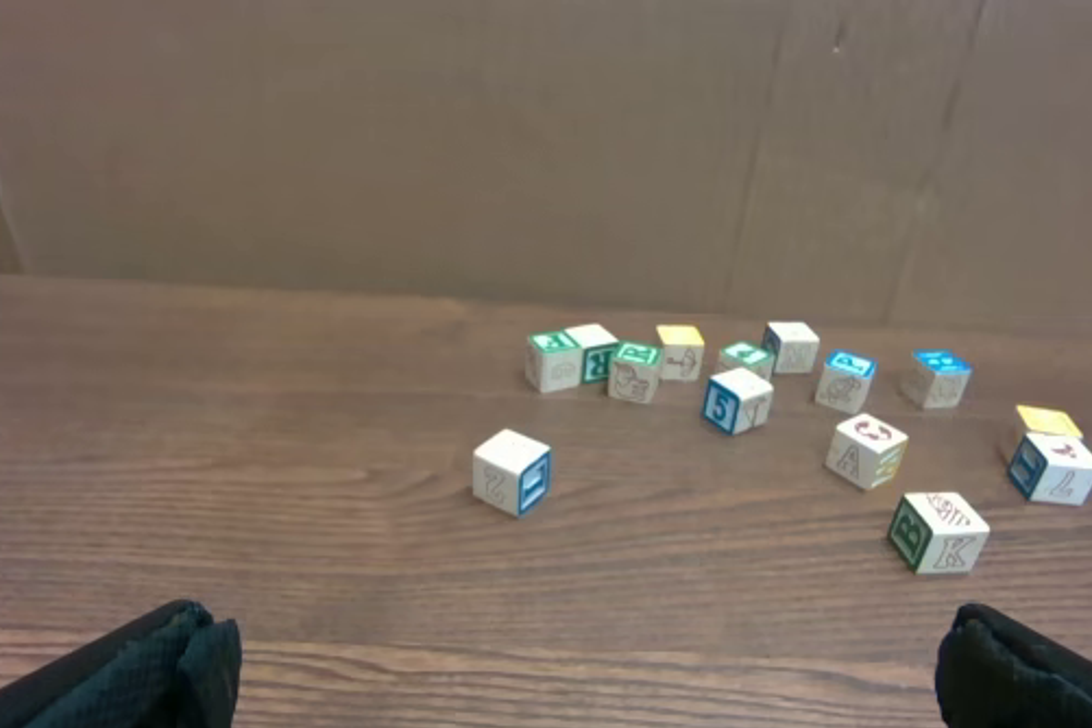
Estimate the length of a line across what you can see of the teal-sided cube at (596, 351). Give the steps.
Physical size ≈ 3.8 cm
Edge pixels: (588, 326), (605, 378)
Size in the image = √((605 − 588)² + (378 − 326)²) = 55 px
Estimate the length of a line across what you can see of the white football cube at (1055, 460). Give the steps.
Physical size ≈ 3.8 cm
Edge pixels: (1050, 502), (1058, 437)
Size in the image = √((1058 − 1050)² + (502 − 437)²) = 65 px
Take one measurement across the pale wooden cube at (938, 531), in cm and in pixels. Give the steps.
Physical size ≈ 3.9 cm
Edge pixels: (938, 493), (938, 572)
Size in the image = 572 − 493 = 79 px
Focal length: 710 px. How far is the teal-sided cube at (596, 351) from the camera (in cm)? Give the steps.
Depth = focal length × physical size / size in the image = 710 × 3.8 / 55 = 49.1 cm
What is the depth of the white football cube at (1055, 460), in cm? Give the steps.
Depth = focal length × physical size / size in the image = 710 × 3.8 / 65 = 41.5 cm
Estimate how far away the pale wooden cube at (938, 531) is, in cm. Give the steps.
Depth = focal length × physical size / size in the image = 710 × 3.9 / 79 = 35.1 cm
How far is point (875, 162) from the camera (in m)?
0.57
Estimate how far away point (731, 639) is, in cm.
31.2
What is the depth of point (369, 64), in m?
0.54
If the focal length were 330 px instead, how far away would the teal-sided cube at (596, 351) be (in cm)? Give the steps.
Depth = focal length × physical size / size in the image = 330 × 3.8 / 55 = 22.8 cm
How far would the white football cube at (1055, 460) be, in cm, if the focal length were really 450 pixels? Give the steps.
Depth = focal length × physical size / size in the image = 450 × 3.8 / 65 = 26.3 cm
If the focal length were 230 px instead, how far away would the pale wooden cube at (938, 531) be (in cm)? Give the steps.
Depth = focal length × physical size / size in the image = 230 × 3.9 / 79 = 11.4 cm
